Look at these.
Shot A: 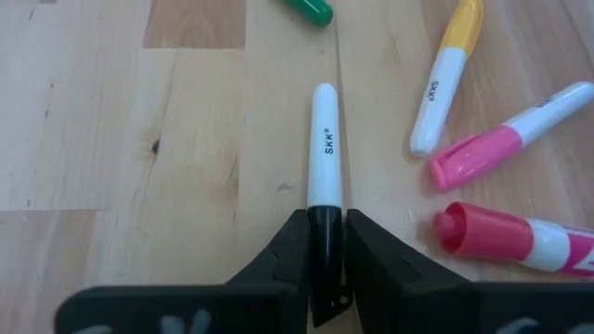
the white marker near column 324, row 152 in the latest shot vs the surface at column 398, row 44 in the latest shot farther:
the surface at column 398, row 44 in the latest shot
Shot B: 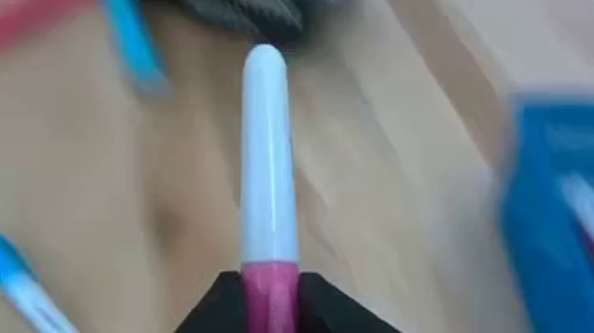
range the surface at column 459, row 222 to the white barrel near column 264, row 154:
17 centimetres
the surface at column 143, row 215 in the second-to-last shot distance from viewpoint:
10 centimetres
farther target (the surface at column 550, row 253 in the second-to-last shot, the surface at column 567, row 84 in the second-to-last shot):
the surface at column 567, row 84 in the second-to-last shot
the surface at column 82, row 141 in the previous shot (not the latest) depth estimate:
11 centimetres
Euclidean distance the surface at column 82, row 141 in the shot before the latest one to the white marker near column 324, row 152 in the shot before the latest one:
9 centimetres
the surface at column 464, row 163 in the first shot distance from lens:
10 centimetres
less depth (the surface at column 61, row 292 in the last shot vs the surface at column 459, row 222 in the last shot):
the surface at column 61, row 292 in the last shot
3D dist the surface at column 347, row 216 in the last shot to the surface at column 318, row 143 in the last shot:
5 centimetres
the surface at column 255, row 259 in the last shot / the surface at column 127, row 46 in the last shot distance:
24 centimetres
